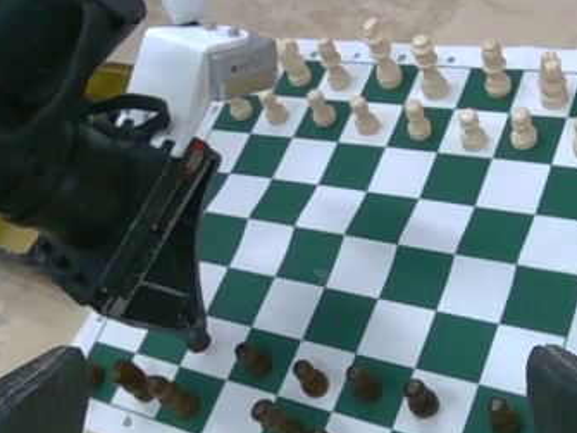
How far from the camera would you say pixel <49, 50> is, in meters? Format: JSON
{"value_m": 0.29}
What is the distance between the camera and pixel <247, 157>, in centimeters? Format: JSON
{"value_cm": 56}
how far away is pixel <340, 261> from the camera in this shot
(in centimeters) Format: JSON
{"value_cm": 47}
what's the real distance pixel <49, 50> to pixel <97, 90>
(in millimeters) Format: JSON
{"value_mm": 352}
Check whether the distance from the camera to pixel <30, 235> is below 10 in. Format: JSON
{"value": false}
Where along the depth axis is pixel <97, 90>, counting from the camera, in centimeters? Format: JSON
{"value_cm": 64}
